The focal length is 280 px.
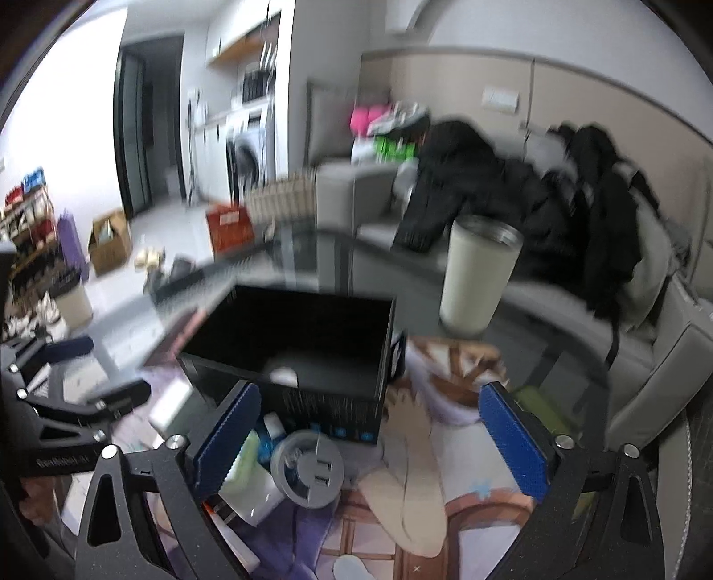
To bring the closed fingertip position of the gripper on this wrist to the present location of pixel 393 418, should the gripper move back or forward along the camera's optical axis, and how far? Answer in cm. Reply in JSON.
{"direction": "forward", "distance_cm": 11.3}

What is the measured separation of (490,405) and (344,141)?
1.49 meters

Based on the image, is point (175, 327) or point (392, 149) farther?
point (392, 149)

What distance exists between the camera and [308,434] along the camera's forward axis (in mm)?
185

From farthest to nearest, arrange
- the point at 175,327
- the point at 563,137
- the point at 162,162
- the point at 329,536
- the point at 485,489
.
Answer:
the point at 162,162 → the point at 563,137 → the point at 175,327 → the point at 485,489 → the point at 329,536

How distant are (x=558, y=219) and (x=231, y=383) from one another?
2.518ft

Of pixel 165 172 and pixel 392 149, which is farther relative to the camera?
pixel 165 172

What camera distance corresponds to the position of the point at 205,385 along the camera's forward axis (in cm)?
20.3

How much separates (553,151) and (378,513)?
1070 mm

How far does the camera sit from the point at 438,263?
0.68 m

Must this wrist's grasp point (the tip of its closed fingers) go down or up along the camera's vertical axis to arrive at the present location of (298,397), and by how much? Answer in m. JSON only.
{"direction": "down", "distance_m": 0.026}

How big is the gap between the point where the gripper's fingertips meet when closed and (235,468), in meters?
0.12

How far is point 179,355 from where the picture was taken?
18.9cm

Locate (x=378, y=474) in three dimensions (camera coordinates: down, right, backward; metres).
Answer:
(0.136, 0.008, -0.198)

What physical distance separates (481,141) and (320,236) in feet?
2.44

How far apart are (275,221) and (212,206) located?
169.8 cm

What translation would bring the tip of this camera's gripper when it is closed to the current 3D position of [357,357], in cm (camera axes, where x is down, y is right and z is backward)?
(1.5, -1.3, -16.8)

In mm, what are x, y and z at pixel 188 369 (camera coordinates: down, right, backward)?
(50, -153, -193)

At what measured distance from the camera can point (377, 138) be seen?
1079 mm

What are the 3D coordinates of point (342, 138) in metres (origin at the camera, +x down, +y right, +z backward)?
(-0.901, -0.133, -1.235)

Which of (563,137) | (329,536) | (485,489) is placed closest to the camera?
(329,536)

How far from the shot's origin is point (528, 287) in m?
0.61

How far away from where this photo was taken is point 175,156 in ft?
7.11

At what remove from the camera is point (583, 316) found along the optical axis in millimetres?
535

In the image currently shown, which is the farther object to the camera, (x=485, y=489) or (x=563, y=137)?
(x=563, y=137)

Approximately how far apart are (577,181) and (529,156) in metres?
0.26

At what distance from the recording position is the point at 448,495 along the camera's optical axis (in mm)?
180
